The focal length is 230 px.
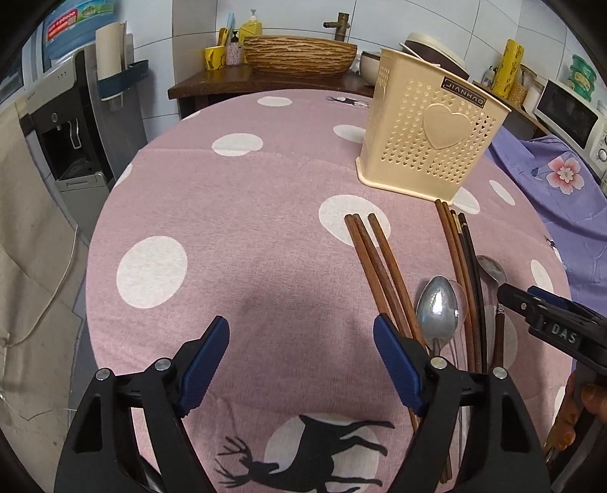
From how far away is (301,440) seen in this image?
0.352 feet

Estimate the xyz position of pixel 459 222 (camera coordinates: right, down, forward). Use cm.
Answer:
(19.1, -4.0, 23.6)

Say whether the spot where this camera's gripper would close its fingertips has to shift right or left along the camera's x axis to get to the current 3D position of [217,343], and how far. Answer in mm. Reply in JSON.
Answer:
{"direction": "left", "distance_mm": 39}

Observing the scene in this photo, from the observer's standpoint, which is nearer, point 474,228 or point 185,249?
point 185,249

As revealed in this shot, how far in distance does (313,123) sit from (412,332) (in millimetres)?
340

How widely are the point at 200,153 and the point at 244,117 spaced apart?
0.129 metres

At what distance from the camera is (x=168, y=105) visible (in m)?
0.586

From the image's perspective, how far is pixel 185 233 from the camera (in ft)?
0.609

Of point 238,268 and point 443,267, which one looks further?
point 443,267

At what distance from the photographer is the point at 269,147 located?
0.913 feet

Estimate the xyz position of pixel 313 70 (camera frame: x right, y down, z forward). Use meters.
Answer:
(0.031, -0.548, 0.531)

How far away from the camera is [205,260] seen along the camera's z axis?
17.3 centimetres

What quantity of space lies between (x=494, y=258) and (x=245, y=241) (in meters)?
0.284

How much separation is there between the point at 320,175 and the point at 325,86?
1.558 feet

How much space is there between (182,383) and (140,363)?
0.094 metres

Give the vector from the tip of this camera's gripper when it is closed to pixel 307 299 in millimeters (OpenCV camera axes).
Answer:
(3, -3, 34)

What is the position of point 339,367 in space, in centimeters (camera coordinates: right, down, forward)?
(2.4, 7.3, 13.8)

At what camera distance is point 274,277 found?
0.171 m

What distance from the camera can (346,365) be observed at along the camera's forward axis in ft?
0.457

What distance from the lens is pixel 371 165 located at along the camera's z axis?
9.21 inches

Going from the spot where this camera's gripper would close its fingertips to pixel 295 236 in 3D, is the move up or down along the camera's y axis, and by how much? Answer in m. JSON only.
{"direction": "up", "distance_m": 0.051}

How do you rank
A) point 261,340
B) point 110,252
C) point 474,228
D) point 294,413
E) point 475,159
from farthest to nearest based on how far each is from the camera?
1. point 474,228
2. point 475,159
3. point 110,252
4. point 261,340
5. point 294,413

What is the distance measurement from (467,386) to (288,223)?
0.587 ft

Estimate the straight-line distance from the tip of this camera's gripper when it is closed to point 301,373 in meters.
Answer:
0.040

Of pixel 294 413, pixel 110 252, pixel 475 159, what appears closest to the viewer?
pixel 294 413

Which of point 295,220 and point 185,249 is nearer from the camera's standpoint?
point 185,249

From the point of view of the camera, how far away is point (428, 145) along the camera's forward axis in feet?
0.641
